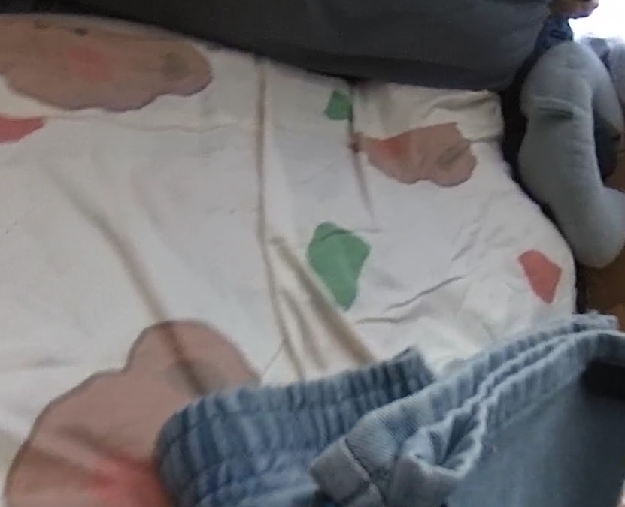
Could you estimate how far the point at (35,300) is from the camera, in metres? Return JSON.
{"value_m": 0.215}
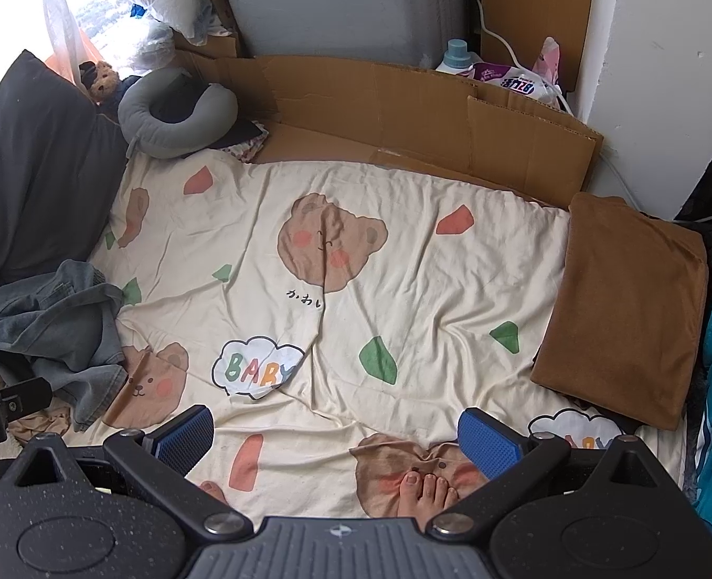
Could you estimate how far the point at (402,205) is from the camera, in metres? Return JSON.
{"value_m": 0.714}
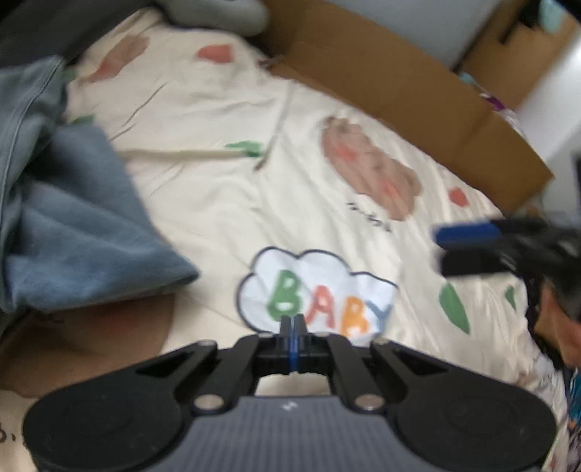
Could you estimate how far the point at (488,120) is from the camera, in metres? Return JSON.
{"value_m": 0.447}
